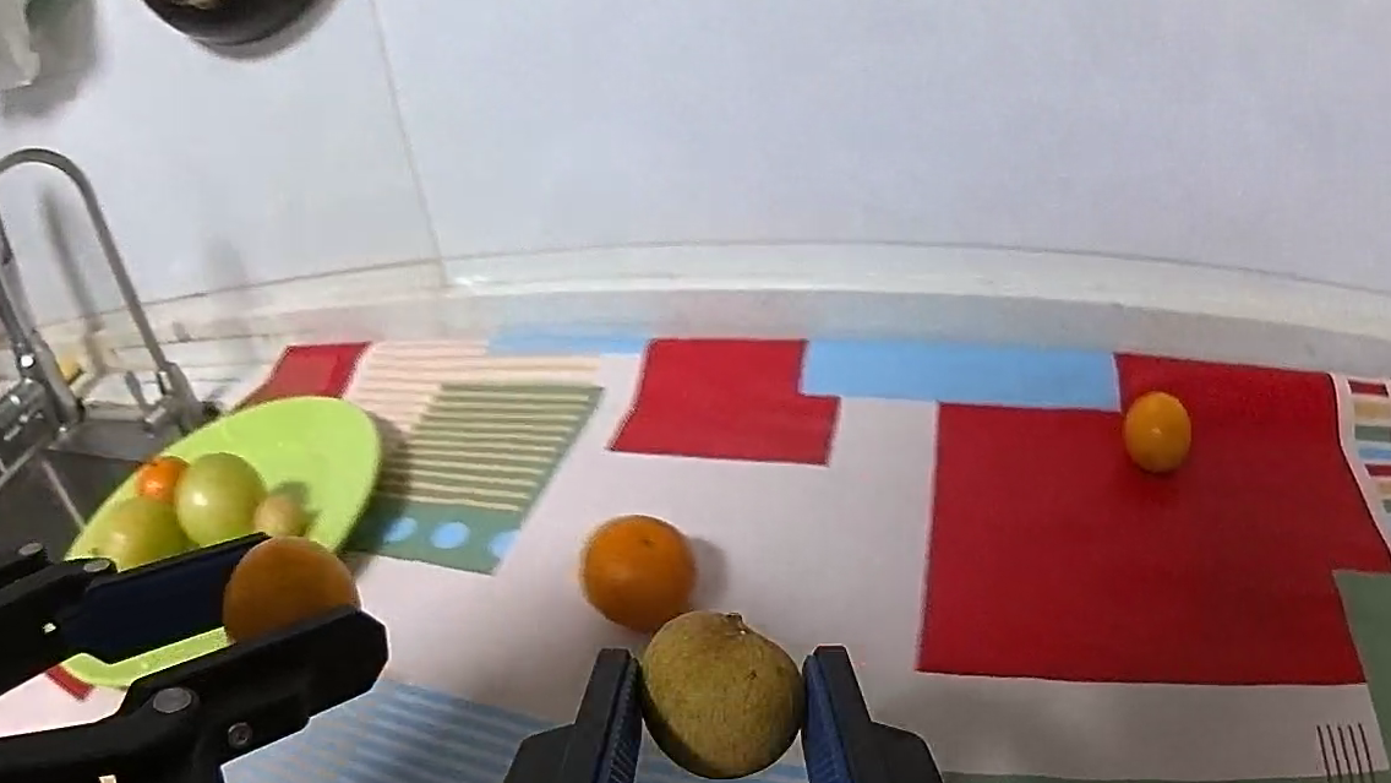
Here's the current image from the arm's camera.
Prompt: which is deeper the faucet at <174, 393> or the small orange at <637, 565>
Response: The faucet

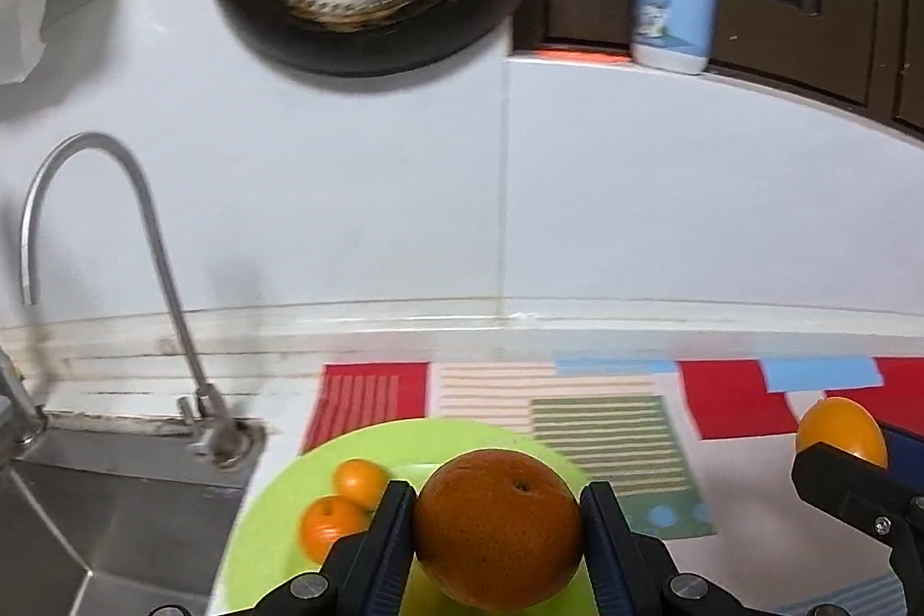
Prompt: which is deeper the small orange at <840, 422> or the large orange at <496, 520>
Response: The small orange

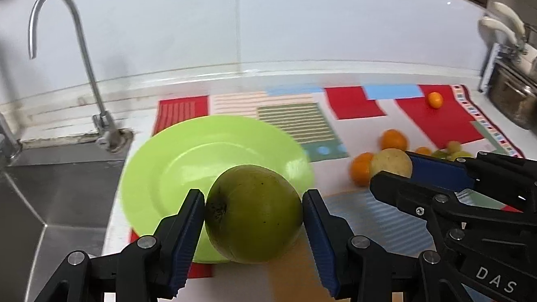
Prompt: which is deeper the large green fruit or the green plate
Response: The green plate

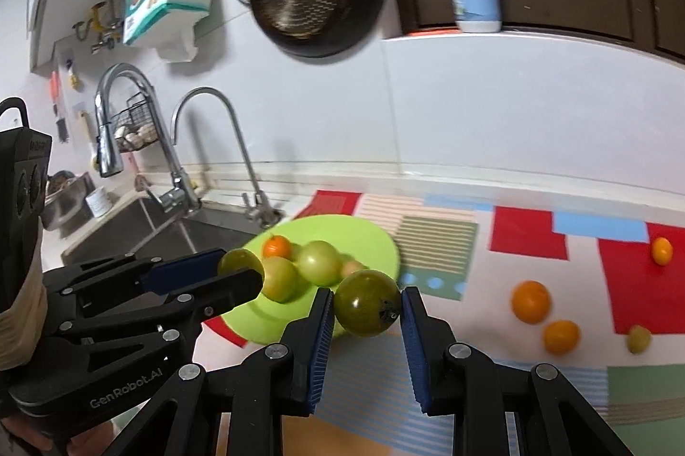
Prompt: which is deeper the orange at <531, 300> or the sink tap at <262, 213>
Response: The sink tap

